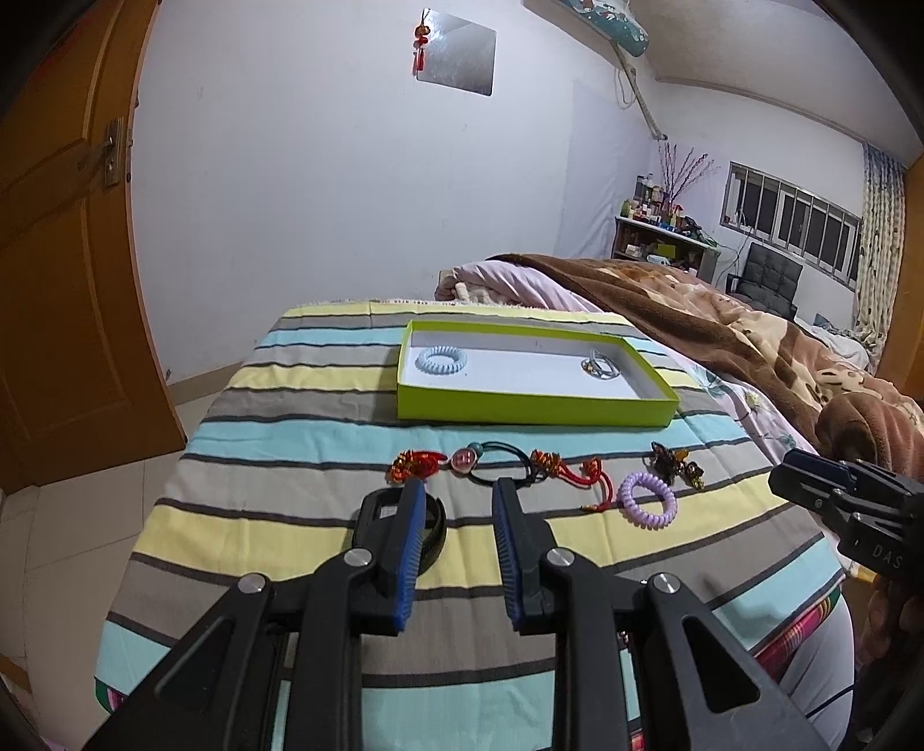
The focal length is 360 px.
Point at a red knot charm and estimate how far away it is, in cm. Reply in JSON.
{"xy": [414, 464], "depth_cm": 24.6}
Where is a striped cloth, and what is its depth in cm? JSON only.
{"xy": [278, 463], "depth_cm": 24.2}
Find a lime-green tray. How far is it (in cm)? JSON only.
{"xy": [537, 412], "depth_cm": 30.0}
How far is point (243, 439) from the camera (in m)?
0.256
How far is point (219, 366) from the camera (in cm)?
114.6
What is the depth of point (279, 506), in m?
0.209
